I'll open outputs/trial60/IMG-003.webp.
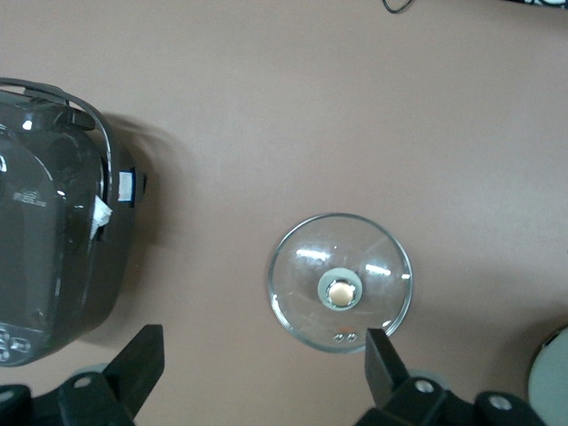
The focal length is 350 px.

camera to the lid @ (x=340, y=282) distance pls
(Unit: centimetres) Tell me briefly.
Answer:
Estimated at 53.0 centimetres.
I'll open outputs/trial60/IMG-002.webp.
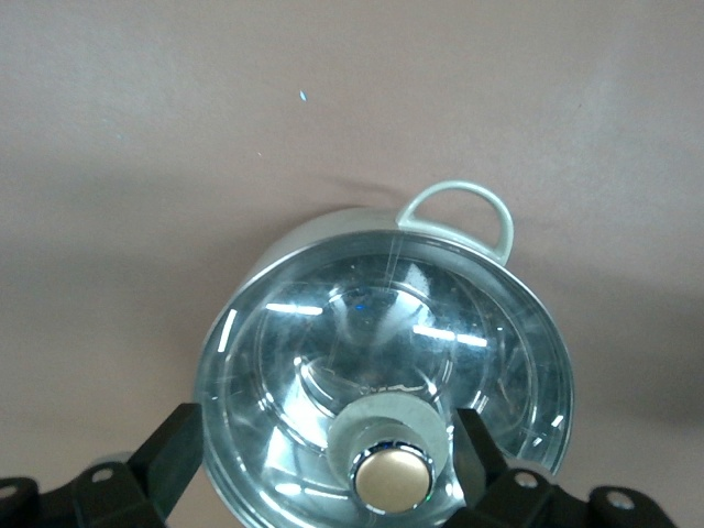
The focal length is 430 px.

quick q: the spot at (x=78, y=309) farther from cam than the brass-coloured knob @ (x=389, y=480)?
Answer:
Yes
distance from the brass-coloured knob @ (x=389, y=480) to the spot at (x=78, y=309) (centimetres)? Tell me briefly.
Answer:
Close to 33.2 centimetres.
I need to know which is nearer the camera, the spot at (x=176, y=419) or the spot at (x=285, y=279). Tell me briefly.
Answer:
I'd say the spot at (x=176, y=419).
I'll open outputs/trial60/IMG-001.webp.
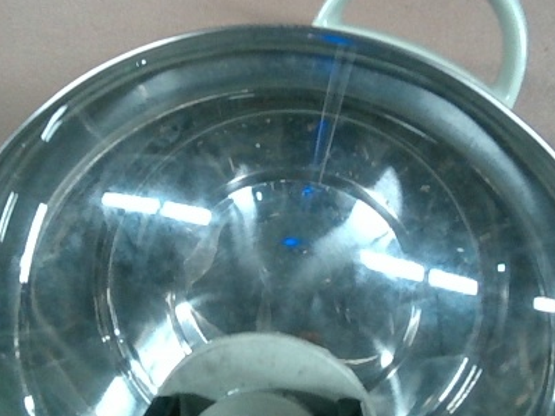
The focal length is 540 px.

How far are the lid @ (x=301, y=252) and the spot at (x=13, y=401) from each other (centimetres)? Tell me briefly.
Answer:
The distance is about 12.9 centimetres.
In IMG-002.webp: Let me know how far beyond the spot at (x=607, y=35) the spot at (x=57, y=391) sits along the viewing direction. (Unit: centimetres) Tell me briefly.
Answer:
Close to 5.8 centimetres.
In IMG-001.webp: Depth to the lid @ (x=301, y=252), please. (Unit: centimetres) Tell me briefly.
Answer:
Somewhere near 22.6 centimetres.
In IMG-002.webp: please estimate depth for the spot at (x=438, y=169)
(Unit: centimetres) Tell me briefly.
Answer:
It's roughly 36.7 centimetres from the lens.
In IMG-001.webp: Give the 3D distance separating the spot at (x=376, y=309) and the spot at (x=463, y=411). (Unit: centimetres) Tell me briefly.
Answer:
5.4 centimetres or so.
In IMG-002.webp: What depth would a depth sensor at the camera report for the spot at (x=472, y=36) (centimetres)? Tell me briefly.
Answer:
Close to 34.5 centimetres.
